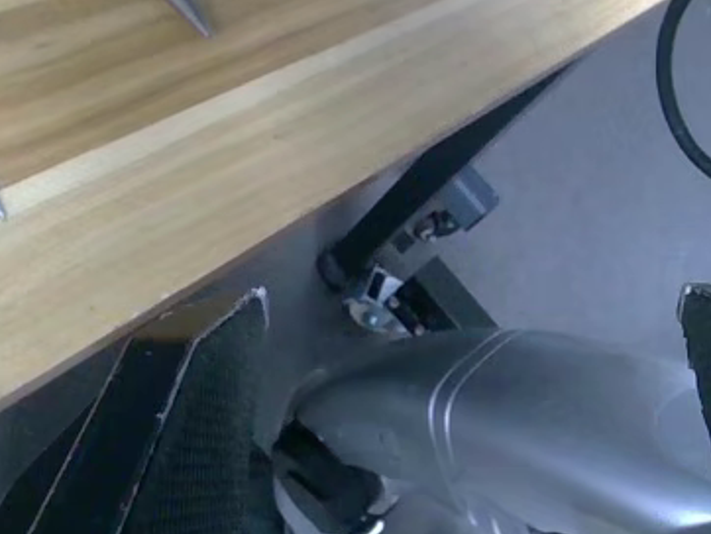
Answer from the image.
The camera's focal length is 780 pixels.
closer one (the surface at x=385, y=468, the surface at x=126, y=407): the surface at x=126, y=407
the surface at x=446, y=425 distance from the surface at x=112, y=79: 23.7 centimetres
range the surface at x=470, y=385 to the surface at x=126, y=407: 33.7 centimetres
